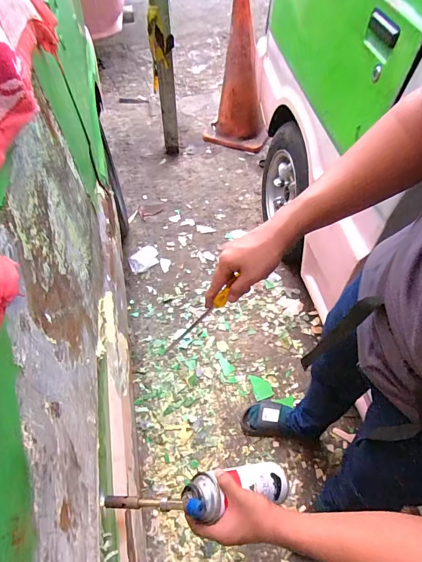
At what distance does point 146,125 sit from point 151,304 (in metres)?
1.186

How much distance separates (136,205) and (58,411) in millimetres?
1466

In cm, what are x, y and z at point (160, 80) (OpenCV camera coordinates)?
(-22.5, -87.3, 161.5)

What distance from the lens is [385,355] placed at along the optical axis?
440mm

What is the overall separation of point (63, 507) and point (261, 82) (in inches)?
67.91

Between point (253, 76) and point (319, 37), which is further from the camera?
point (253, 76)

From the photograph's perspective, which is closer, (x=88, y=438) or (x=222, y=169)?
(x=88, y=438)

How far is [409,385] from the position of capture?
15.98 inches

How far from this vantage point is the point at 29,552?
0.828ft

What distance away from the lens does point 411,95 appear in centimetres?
39.2

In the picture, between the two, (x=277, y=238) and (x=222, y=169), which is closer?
(x=277, y=238)

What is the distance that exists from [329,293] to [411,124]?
97.9 centimetres

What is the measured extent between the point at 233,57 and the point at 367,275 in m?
1.575

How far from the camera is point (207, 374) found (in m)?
1.252

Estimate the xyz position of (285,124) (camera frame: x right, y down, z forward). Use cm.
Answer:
(27.1, -56.7, 133.5)

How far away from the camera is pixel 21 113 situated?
0.395 metres

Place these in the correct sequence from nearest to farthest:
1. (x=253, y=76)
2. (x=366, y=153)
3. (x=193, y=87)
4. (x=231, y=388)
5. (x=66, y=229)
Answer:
1. (x=366, y=153)
2. (x=66, y=229)
3. (x=231, y=388)
4. (x=253, y=76)
5. (x=193, y=87)

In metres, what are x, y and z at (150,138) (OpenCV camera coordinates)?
(-0.340, -0.784, 2.006)

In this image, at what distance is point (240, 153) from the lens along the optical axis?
1.935 meters

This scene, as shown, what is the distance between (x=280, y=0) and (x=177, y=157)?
830 millimetres

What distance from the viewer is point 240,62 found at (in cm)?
173.7

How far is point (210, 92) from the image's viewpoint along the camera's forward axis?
234.8 cm

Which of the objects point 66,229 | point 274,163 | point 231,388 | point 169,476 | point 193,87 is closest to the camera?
point 66,229
